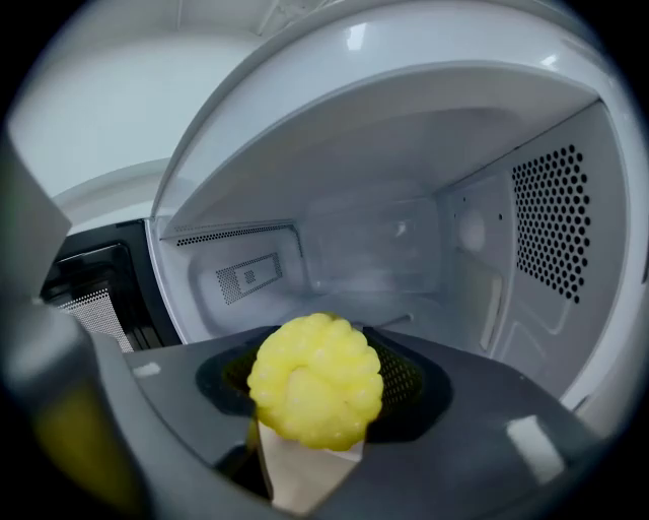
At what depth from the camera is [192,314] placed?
13.8 cm

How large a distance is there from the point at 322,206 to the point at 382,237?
129 mm

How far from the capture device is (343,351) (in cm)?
7.0

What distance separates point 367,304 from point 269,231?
233 mm

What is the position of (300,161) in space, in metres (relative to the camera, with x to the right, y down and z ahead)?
(-0.018, -0.070, 0.104)

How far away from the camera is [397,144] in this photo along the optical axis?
0.330ft

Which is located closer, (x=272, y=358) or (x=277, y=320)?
(x=272, y=358)

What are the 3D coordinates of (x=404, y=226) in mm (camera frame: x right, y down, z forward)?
(141, -49, 253)

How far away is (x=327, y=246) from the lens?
33.2cm

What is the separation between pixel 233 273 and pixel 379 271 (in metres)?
0.260

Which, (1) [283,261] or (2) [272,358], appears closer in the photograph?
(2) [272,358]

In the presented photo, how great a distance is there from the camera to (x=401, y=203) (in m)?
0.248

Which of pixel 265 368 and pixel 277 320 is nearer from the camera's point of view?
pixel 265 368

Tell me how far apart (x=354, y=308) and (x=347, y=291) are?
0.202ft

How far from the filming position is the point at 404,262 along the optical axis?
25.7cm

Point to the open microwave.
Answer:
(436,233)

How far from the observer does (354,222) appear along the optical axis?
0.968 ft

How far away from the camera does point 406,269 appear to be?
256mm
